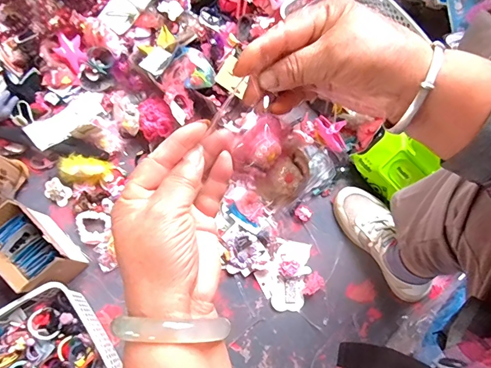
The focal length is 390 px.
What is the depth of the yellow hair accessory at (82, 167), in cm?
77.0
